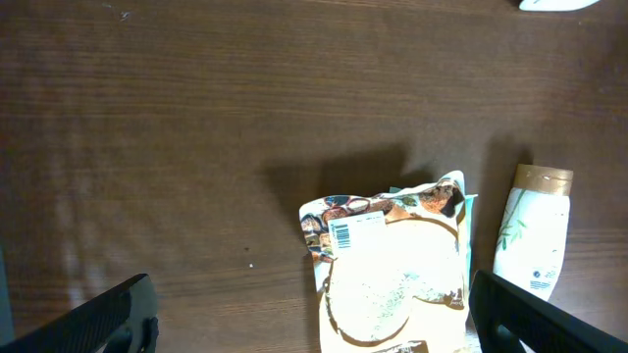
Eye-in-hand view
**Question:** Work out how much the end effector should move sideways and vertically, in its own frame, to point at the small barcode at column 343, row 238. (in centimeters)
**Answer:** Right: 2.7 centimeters, down: 9.8 centimeters.

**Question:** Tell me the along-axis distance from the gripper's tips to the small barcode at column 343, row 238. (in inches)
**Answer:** 6.2 inches.

